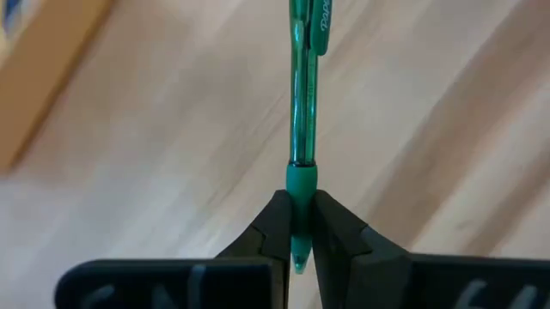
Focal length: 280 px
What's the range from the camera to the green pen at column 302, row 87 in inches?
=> approx. 3.5 inches
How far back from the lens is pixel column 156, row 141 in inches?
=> approx. 6.7 inches
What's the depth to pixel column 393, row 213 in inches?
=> approx. 6.7 inches
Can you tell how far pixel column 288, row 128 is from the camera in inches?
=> approx. 6.7 inches
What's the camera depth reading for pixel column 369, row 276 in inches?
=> approx. 2.0 inches
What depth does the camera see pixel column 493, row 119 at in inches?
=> approx. 6.6 inches
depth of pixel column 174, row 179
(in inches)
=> approx. 6.7 inches
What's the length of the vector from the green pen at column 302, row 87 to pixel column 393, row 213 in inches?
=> approx. 4.6 inches
